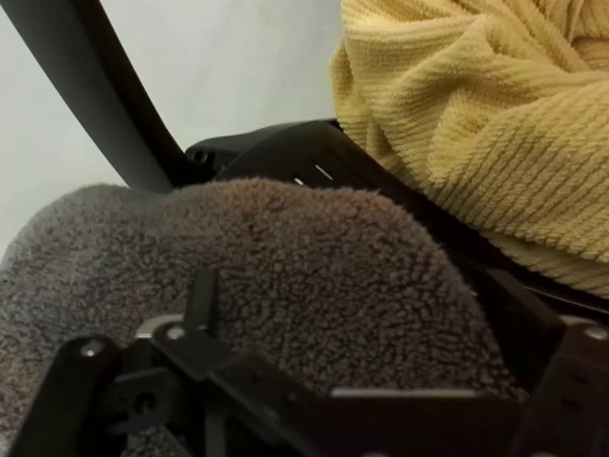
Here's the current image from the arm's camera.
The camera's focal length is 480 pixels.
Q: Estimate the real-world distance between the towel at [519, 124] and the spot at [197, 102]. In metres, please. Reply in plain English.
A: Going straight from the towel at [519, 124] to the spot at [197, 102] covers 0.98 m.
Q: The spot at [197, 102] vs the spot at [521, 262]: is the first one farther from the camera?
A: Yes
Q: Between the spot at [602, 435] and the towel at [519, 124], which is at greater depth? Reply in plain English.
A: Of the two, the spot at [602, 435] and the towel at [519, 124], the farther is the towel at [519, 124].
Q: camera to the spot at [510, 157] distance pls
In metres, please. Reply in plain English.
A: The range from the camera to the spot at [510, 157] is 0.26 m.
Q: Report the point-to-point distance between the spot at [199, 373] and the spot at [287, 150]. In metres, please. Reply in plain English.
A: The Euclidean distance from the spot at [199, 373] to the spot at [287, 150] measures 0.25 m.
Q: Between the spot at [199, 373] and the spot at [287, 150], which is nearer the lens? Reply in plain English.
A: Of the spot at [287, 150] and the spot at [199, 373], nearest the camera position is the spot at [199, 373].
